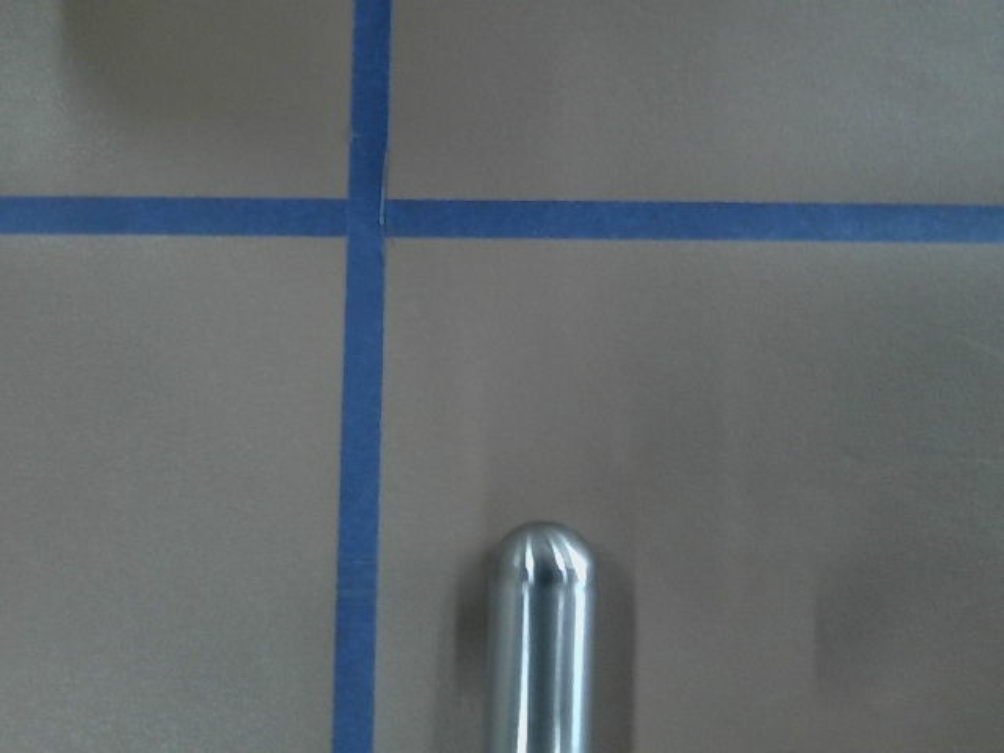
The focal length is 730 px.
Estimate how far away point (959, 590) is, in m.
0.175
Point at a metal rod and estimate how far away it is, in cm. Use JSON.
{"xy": [545, 568], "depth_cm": 16.0}
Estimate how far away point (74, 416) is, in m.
0.180
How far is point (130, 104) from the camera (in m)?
0.185
